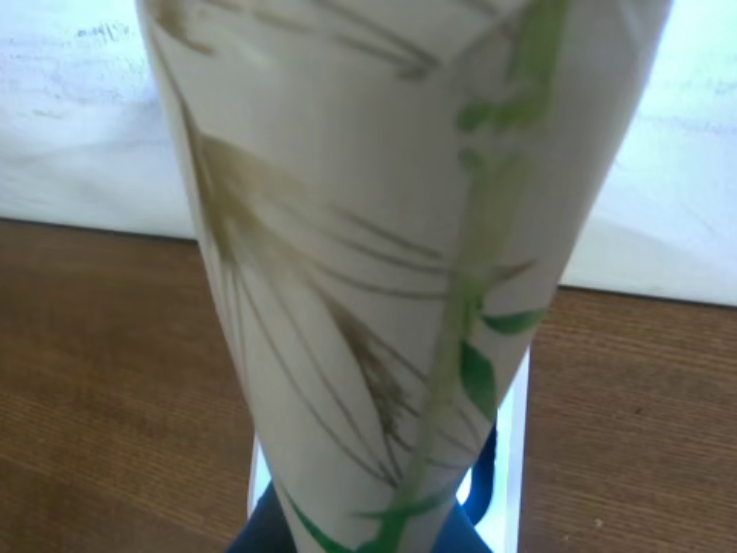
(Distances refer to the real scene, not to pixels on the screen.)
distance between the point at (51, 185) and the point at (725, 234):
13.6 inches
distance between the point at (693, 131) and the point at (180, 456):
9.8 inches
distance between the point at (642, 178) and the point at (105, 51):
7.6 inches
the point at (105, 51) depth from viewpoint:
7.0 inches
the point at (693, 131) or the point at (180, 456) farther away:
The point at (180, 456)
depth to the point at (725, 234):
7.0 inches
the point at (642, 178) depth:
6.5 inches
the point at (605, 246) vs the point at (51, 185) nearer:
The point at (605, 246)
